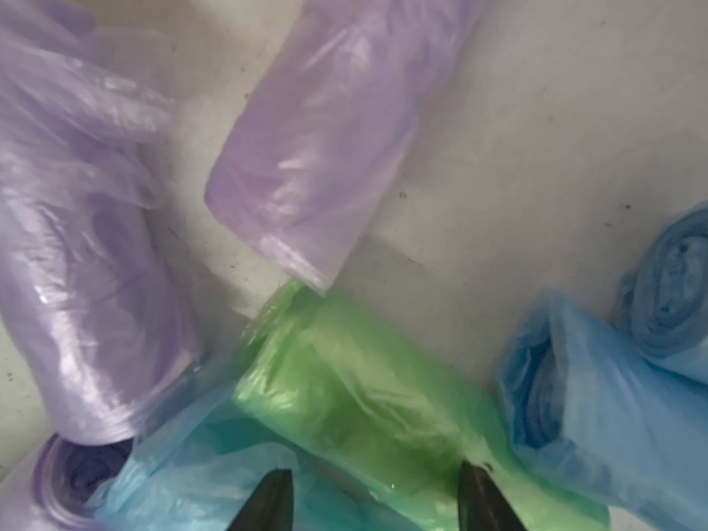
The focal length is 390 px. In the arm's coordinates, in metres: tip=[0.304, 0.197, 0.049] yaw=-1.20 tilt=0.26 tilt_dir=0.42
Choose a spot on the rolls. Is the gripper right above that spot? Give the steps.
Rolls: at (356, 404)
Going straight down, the gripper lands at: (378, 482)
Gap right in the image ≈ -0.006 m
Gap up in the image ≈ 0.020 m
Image right, in the arm's axes = (cos(yaw), sin(yaw)) = (cos(-1.20), sin(-1.20)) = (0.362, -0.932)
Image up, in the arm's axes = (-sin(yaw), cos(yaw)) = (0.932, 0.362)
Move = gap right * image right + gap up * image up = -0.006 * (0.362, -0.932) + 0.020 * (0.932, 0.362) = (0.016, 0.013) m
Goal = tip + move = (0.304, 0.197) + (0.016, 0.013) = (0.320, 0.210) m
Length of the move = sqrt(0.016^2 + 0.013^2) = 0.021 m
Lined up (within 0.02 m)? 0.021 >= 0.02, so no
